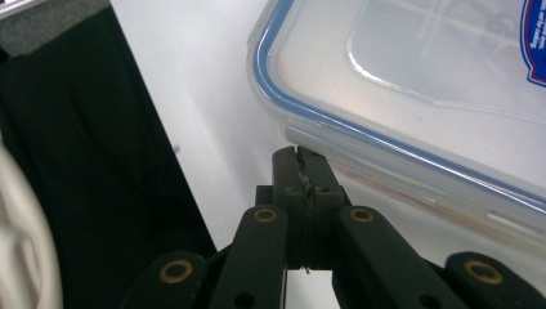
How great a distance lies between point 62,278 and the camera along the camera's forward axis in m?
0.224

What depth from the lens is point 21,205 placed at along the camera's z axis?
0.679 feet

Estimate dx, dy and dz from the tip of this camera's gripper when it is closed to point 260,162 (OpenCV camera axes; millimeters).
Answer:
(-15, -2, 39)

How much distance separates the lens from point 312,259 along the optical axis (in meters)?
0.080

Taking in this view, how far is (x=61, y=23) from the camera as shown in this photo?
2.626 feet

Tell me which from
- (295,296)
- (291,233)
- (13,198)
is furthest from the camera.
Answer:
(13,198)

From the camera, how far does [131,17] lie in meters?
0.170

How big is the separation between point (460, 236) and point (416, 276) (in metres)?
0.112

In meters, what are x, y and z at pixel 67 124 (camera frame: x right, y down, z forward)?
(-0.191, -0.028, 0.259)

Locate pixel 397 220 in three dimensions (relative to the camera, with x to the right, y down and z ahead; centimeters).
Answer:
(6.4, 3.4, 14.2)

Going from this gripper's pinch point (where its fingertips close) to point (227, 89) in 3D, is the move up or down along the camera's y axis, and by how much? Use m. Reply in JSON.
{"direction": "up", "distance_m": 0.044}

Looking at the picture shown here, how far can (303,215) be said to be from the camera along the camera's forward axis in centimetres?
8.1

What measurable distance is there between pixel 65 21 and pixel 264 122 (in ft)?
3.118

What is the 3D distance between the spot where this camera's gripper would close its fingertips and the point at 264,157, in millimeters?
42

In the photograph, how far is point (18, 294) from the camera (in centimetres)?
18.8

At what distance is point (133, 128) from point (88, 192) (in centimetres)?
7.1

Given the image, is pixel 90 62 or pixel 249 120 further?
pixel 90 62

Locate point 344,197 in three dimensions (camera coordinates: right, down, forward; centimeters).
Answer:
(2.1, 1.3, 8.3)

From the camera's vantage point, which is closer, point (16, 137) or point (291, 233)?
point (291, 233)

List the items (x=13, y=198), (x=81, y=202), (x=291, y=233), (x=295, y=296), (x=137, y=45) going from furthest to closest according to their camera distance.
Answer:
(x=81, y=202) > (x=13, y=198) > (x=137, y=45) > (x=295, y=296) > (x=291, y=233)

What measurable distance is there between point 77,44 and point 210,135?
21.9cm

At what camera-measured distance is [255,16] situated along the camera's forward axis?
0.171 meters

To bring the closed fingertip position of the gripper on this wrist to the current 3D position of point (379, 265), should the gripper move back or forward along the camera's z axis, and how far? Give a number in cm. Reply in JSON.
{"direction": "back", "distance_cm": 5.9}

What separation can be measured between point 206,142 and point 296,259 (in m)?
0.092

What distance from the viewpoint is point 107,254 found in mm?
241

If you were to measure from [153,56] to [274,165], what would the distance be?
0.115m

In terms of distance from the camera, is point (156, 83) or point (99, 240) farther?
point (99, 240)
